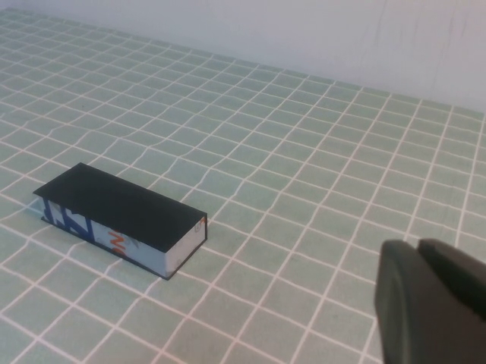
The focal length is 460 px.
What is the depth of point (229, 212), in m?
0.552
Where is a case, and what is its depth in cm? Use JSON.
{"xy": [125, 218], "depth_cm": 45.8}
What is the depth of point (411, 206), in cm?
57.3
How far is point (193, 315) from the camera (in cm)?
42.9
